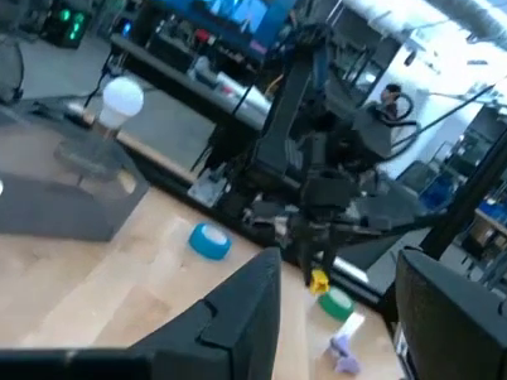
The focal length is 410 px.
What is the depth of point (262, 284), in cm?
8.2
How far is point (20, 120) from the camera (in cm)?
55.2
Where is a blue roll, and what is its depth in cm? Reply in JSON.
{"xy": [209, 240], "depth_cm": 60.6}
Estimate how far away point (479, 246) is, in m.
5.177
